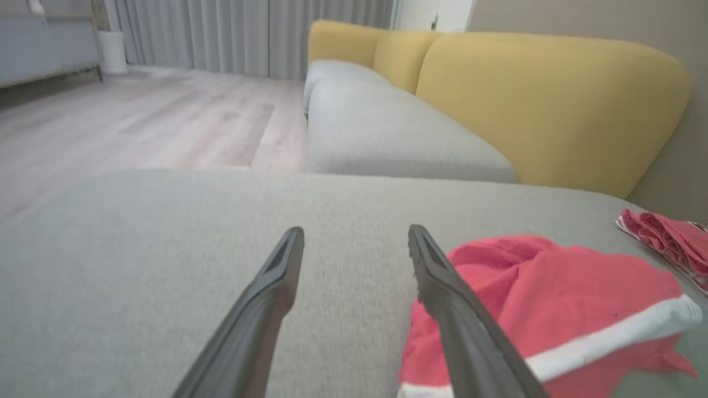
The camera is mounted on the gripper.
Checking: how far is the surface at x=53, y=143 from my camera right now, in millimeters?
That's 1169 mm.
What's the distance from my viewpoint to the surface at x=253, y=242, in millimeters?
Around 276 mm.
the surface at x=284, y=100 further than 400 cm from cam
no
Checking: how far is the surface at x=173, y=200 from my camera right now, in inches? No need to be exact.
Looks like 13 in.
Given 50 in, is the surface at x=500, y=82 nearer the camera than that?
yes
